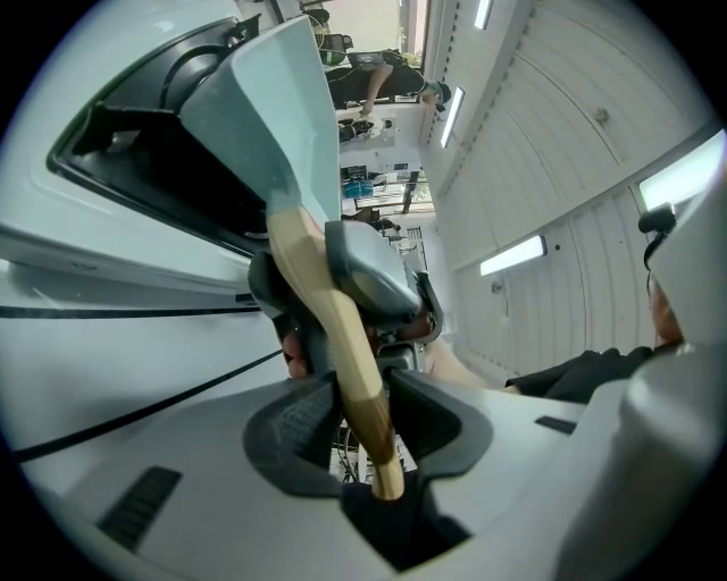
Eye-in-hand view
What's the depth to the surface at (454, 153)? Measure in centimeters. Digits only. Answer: 234.6
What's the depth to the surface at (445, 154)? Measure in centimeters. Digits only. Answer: 267.4
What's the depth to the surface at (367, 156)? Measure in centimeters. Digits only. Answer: 351.1
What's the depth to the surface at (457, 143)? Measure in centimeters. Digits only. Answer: 218.1
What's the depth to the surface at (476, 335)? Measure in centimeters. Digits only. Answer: 302.8
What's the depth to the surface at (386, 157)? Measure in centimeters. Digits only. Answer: 356.0
